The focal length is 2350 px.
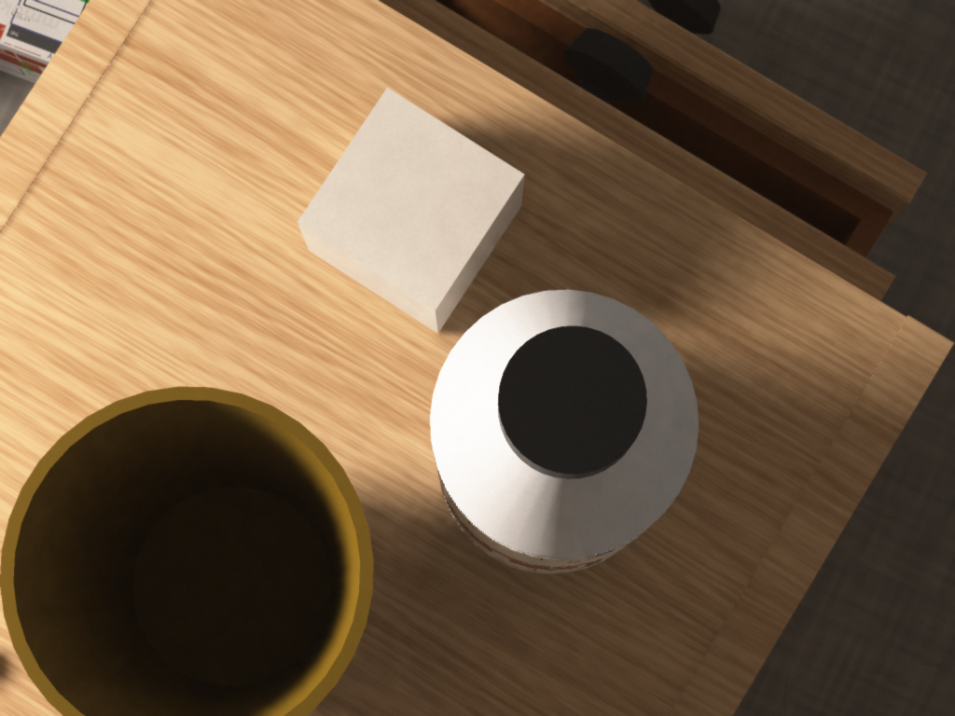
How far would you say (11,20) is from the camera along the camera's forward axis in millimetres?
969

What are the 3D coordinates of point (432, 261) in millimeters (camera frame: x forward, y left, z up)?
(583, 11, 24)

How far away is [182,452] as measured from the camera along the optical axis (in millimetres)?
568

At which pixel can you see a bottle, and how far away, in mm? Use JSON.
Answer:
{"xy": [561, 430], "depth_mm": 470}

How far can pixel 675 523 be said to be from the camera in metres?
0.615

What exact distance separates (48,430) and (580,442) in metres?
0.200

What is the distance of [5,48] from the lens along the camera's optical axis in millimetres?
976

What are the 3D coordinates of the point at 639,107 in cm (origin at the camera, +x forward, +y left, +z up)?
(82.1, -5.7, 8.8)

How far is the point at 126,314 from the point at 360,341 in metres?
0.063

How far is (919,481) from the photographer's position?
3.310 feet

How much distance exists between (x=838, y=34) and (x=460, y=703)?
0.511 meters

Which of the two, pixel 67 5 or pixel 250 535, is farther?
pixel 67 5

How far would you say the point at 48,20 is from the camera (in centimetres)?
96.9

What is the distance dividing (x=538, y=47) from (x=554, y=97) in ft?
0.595

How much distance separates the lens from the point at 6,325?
622 millimetres

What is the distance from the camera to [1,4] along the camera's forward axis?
0.970 metres

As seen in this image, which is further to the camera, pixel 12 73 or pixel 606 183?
pixel 12 73

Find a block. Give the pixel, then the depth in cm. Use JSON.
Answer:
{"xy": [412, 210], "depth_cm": 58.4}

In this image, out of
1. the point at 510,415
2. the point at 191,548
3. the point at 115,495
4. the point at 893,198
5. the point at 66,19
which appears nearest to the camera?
the point at 510,415
